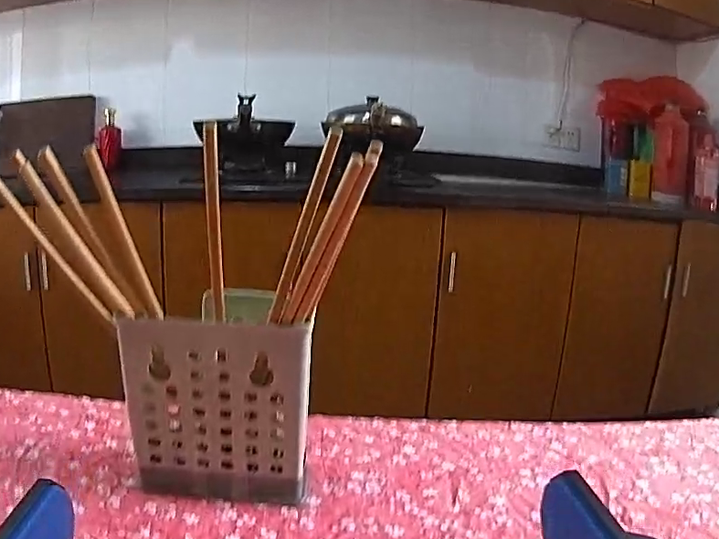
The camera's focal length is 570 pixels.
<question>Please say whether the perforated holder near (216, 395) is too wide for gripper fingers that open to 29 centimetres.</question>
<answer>no</answer>
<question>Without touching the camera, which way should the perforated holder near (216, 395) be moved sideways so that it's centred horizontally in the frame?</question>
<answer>right</answer>
